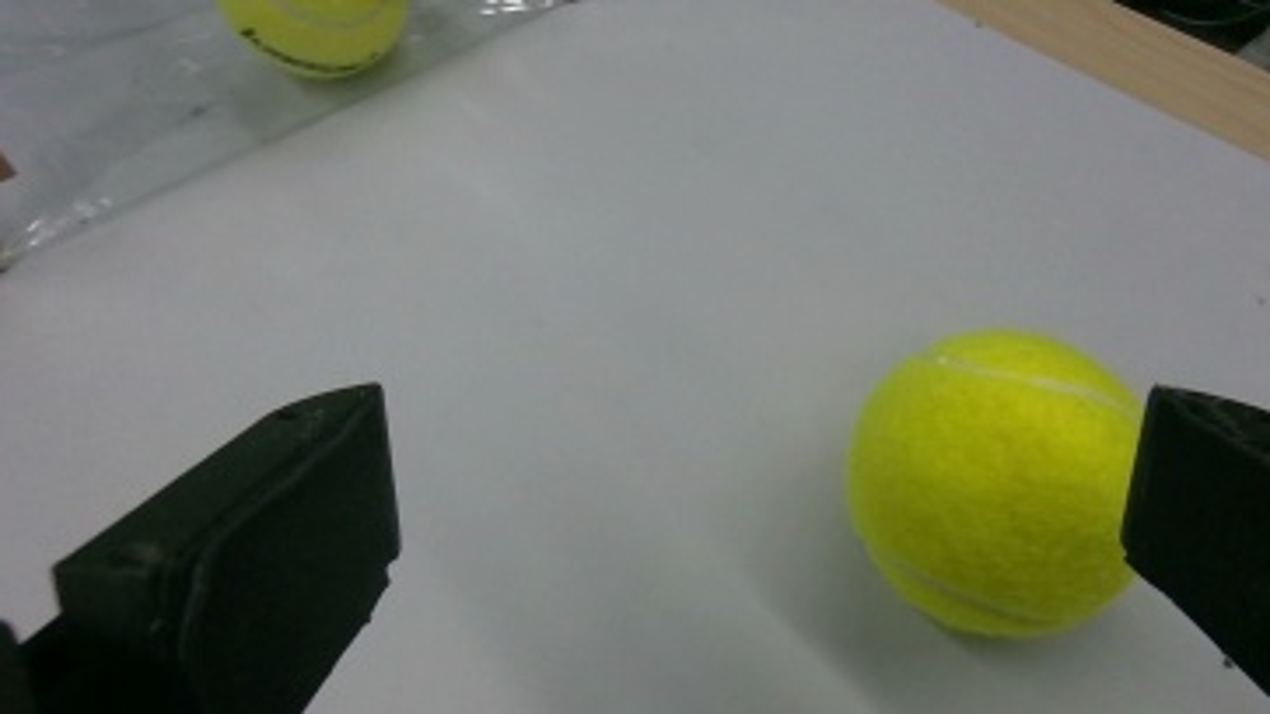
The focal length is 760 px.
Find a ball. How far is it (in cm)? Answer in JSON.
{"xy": [998, 477], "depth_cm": 14.1}
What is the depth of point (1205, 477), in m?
0.080
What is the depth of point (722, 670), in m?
0.182
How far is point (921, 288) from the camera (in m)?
0.248
